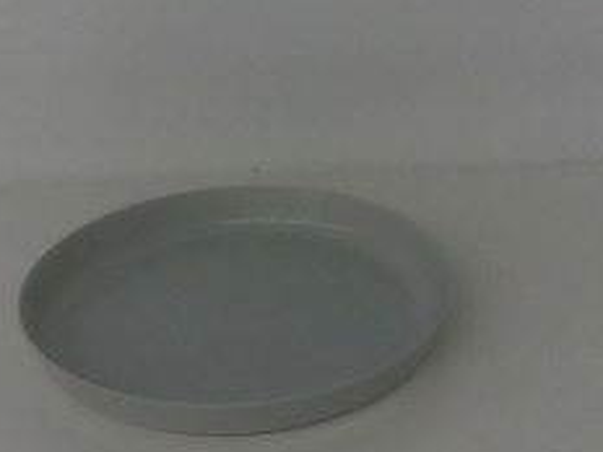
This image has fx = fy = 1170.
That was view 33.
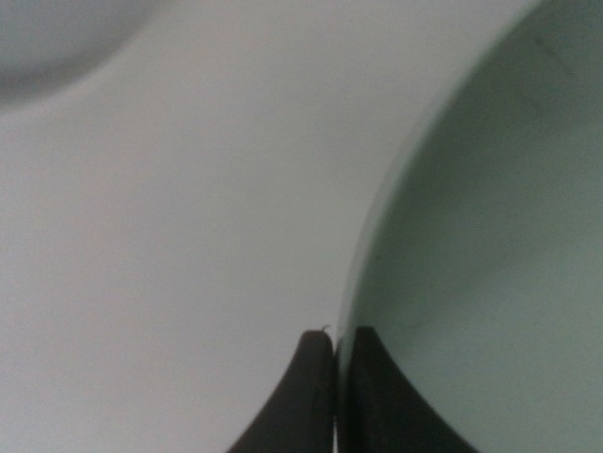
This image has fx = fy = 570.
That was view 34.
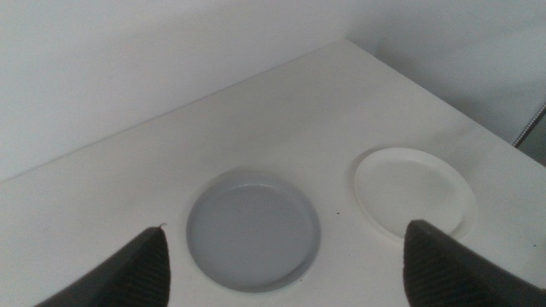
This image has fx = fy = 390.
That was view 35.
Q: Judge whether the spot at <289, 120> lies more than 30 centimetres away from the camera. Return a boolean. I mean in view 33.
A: True
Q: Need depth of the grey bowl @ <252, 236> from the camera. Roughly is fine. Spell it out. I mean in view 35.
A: Fifty-five centimetres
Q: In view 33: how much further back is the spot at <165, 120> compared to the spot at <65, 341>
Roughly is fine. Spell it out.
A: Fourteen centimetres
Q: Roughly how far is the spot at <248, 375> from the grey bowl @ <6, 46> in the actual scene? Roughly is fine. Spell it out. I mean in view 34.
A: Nineteen centimetres
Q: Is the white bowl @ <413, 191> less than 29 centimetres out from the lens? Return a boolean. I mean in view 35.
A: False
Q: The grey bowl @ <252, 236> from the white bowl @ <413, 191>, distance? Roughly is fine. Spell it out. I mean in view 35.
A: Twenty-seven centimetres
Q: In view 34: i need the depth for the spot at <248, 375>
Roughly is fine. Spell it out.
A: Twenty-eight centimetres
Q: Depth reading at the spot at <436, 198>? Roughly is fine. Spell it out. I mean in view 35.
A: Sixty-one centimetres
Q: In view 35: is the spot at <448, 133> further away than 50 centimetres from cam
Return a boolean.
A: True
